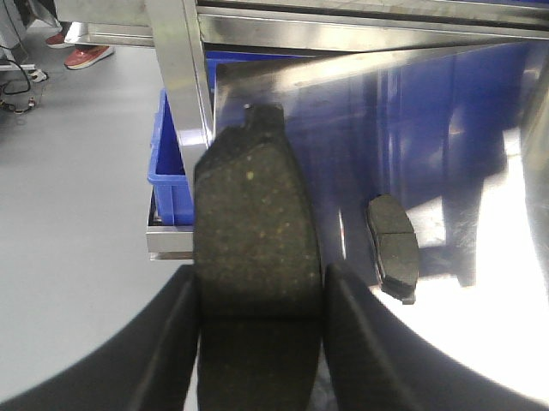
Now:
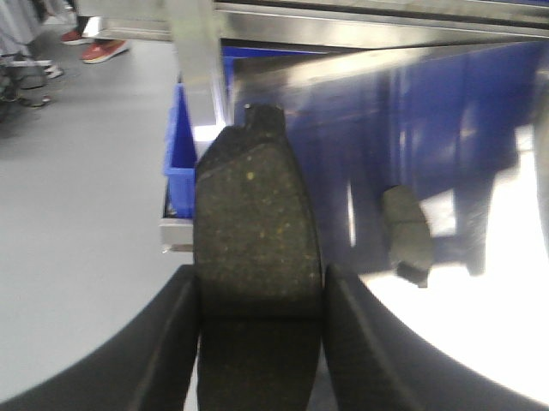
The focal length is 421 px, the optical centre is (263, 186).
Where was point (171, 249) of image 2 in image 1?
[158, 257]
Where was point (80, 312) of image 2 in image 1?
[66, 322]
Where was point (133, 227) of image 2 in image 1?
[120, 234]
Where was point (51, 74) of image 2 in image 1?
[35, 78]
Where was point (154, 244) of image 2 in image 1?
[141, 252]
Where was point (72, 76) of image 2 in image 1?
[56, 81]
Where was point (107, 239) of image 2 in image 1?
[94, 247]
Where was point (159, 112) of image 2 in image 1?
[145, 117]
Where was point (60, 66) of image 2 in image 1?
[45, 70]
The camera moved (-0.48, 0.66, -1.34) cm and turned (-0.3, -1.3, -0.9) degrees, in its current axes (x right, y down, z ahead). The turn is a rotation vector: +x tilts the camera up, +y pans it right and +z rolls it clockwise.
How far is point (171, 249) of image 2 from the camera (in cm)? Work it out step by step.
In image 1: (158, 257)
Lens distortion: small
Corrected for the turn = (158, 257) rotated by (0.3, 1.3, 0.9) degrees = (167, 253)
Parallax in x = 167 - 171 = -4 px, too small to triangulate
Depth by eye ≈ 107.2 cm
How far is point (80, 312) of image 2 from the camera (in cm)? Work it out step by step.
In image 1: (66, 322)
Lens distortion: small
Corrected for the turn = (66, 322) rotated by (0.3, 1.3, 0.9) degrees = (76, 315)
Parallax in x = 76 - 80 = -4 px, too small to triangulate
Depth by eye ≈ 121.7 cm
